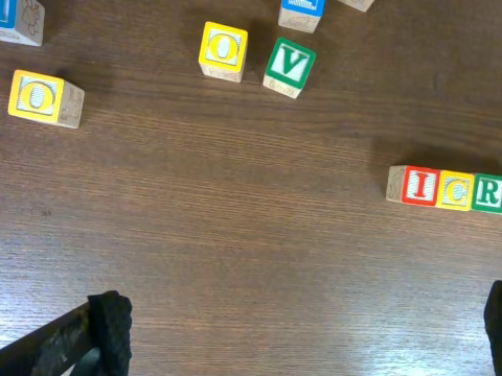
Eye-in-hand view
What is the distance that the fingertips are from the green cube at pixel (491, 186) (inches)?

9.5 inches

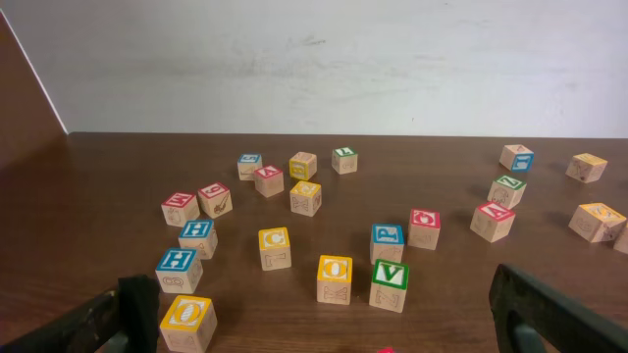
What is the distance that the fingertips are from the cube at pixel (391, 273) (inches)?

8.1 inches

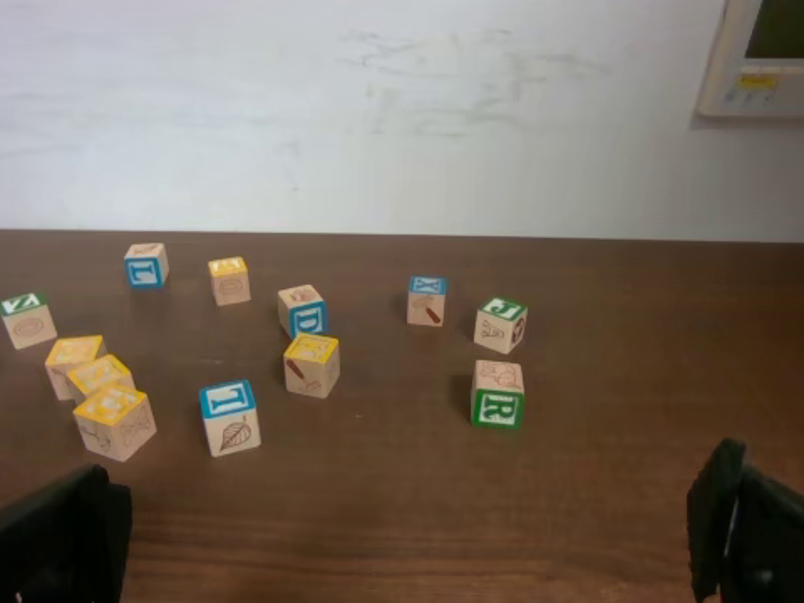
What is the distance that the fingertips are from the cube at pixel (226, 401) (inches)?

9.8 inches

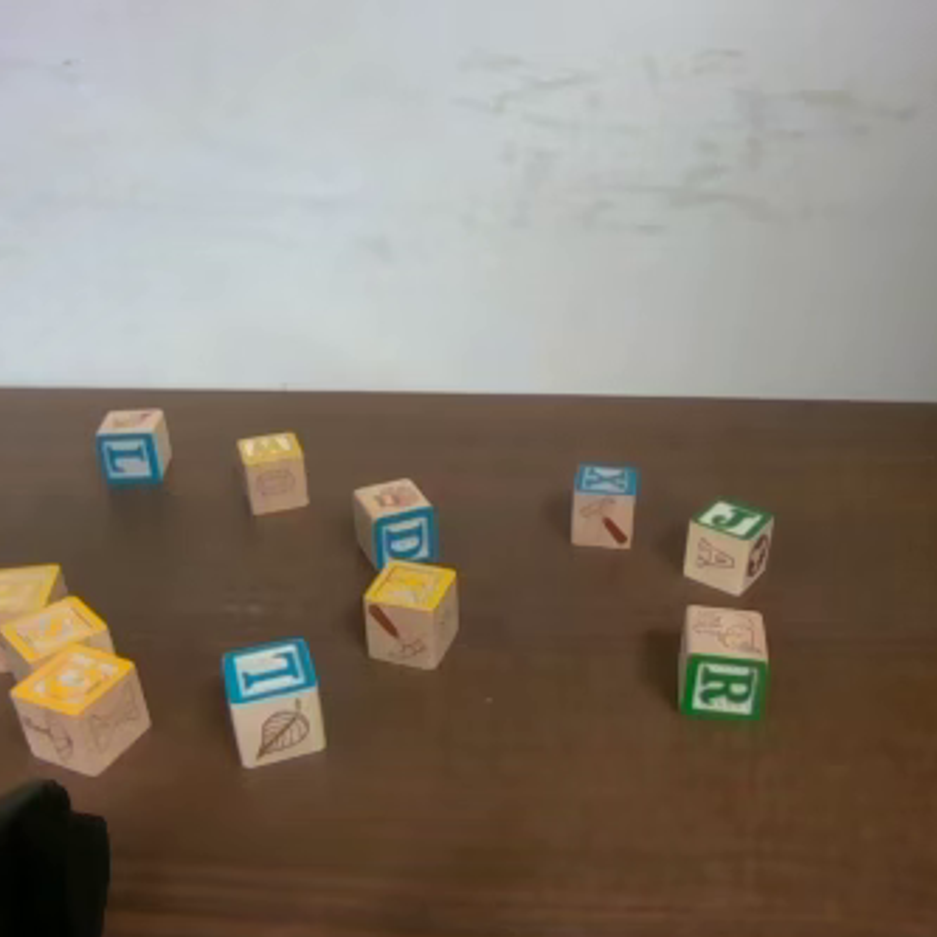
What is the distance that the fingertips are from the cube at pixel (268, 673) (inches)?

9.8 inches

